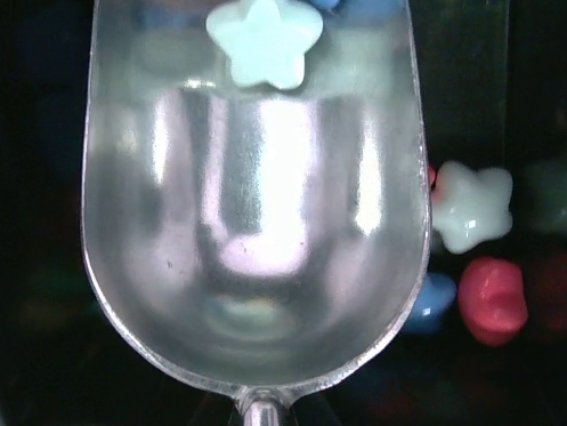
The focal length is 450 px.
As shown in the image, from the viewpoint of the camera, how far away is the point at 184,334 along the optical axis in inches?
2.90

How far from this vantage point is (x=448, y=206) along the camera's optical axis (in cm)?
12.7

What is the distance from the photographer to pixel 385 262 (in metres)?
0.081

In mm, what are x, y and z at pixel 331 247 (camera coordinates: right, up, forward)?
(9, -7, 85)

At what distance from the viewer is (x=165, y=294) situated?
77 mm

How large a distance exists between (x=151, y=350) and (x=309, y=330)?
0.027 m

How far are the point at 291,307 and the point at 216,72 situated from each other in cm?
5.1

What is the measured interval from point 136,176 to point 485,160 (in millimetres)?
100

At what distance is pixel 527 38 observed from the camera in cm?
11.7

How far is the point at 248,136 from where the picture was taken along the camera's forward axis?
9.1 cm

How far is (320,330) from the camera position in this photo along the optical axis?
7.9 cm

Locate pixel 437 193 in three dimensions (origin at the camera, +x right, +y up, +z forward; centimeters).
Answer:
(4.3, 0.5, 12.8)

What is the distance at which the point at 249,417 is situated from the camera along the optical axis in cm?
6.2

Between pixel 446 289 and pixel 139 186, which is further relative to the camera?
pixel 446 289

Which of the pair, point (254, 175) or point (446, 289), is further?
point (446, 289)

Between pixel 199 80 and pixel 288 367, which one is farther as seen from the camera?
pixel 199 80

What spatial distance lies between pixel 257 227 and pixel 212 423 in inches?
1.39

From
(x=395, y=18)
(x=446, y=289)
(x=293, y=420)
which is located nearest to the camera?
(x=293, y=420)

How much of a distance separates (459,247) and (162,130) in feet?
0.298

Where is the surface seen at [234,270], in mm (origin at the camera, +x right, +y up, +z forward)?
(-9, -11, 83)

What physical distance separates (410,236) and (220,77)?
0.051 meters

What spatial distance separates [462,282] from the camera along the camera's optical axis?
13.6 cm

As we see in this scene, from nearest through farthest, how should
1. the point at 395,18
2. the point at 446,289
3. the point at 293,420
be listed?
the point at 293,420 → the point at 395,18 → the point at 446,289
